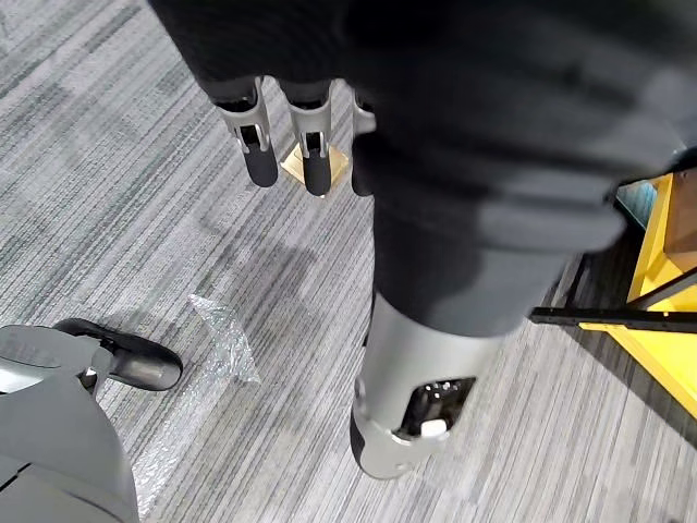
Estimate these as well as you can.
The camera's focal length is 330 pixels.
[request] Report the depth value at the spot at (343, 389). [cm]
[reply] It's about 63.6 cm away.
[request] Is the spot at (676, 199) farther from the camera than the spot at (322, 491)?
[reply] Yes.
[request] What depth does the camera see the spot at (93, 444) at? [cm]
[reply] Close to 16.1 cm.
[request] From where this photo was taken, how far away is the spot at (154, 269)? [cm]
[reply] The depth is 56.5 cm.
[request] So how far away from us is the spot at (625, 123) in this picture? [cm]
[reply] It's 5.0 cm away.
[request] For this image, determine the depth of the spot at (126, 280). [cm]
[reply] It's 55.1 cm away.
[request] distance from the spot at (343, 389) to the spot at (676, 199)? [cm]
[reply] Roughly 90.9 cm in a straight line.
